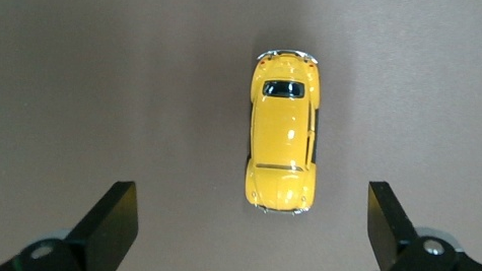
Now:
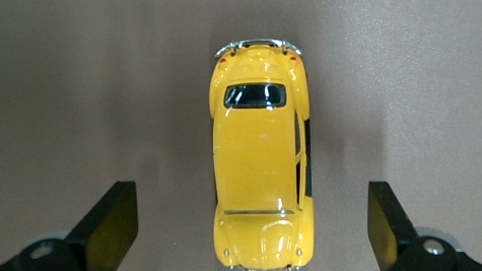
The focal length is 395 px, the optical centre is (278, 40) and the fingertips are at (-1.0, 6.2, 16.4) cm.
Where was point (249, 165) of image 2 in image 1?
[275, 135]
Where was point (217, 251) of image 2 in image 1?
[247, 192]
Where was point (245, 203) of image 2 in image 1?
[269, 161]
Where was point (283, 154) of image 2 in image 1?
[299, 132]
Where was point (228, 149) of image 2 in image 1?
[261, 125]
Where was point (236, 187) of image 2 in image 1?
[265, 151]
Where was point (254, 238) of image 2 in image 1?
[273, 185]
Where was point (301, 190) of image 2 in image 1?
[309, 156]
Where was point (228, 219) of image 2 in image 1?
[257, 171]
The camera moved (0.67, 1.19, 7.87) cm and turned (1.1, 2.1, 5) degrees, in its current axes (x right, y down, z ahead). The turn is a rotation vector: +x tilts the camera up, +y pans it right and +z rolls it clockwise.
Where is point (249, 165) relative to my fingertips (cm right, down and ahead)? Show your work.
Match in image 1: (275, 135)
Lens distortion: small
Without the rotation = (275, 135) rotated by (-1.1, -2.1, -5) degrees = (269, 144)
Shift in y = 144 - 165 = -21 px
Pixels from centre = 144 - 40 = 104 px
Depth = (focal length * move down - pixels from centre * move ahead) / shift = (395 * 1.19 - 104 * 7.87) / (-21) = (470.05 - 818.48) / (-21) = -348.43 / (-21) = 16.6 cm
Right of the camera = (x - centre x) * depth / focal length = (249 - 278) * 16.6 / 395 = -1.2 cm
Down from the camera = (y - centre y) * depth / focal length = (165 - 40) * 16.6 / 395 = 5.3 cm
Offset = (right, down, depth) - fingertips = (-1.2, 5.3, 16.6) - (-1.0, 6.2, 16.4) = (-0.2, -0.9, 0.2) cm
Would the fingertips close on that exact spot? yes
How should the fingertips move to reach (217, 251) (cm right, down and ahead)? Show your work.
Match in image 1: (247, 192)
Lens distortion: small
Without the rotation = (247, 192) rotated by (-1.1, -2.1, -5) degrees = (246, 204)
Shift in y = 204 - 251 = -47 px
Pixels from centre = 204 - 40 = 164 px
Depth = (focal length * move down - pixels from centre * move ahead) / shift = (395 * 1.19 - 164 * 7.87) / (-47) = (470.05 - 1290.68) / (-47) = -820.63 / (-47) = 17.5 cm
Right of the camera = (x - centre x) * depth / focal length = (217 - 278) * 17.5 / 395 = -2.7 cm
Down from the camera = (y - centre y) * depth / focal length = (251 - 40) * 17.5 / 395 = 9.3 cm
Offset = (right, down, depth) - fingertips = (-2.7, 9.3, 17.5) - (-1.0, 6.2, 16.4) = (-1.7, 3.1, 1.1) cm
Would the fingertips close on that exact spot? no
